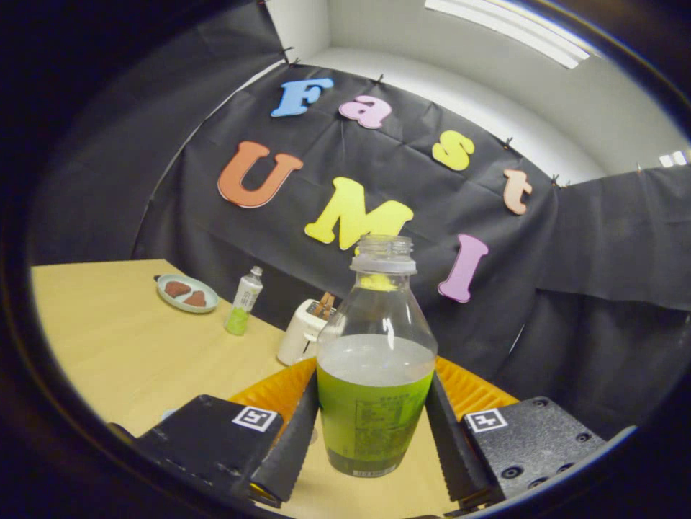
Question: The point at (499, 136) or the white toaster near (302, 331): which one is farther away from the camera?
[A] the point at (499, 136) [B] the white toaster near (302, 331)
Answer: [A] the point at (499, 136)

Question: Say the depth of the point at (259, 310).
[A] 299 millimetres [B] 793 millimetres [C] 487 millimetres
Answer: [B] 793 millimetres

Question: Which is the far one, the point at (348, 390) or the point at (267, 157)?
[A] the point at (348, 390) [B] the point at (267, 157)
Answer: [B] the point at (267, 157)

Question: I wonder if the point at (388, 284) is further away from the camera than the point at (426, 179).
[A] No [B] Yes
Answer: [A] No

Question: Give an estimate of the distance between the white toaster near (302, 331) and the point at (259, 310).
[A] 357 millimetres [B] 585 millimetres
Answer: [A] 357 millimetres

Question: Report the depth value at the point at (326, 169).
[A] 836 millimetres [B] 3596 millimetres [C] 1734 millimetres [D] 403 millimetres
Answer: [A] 836 millimetres

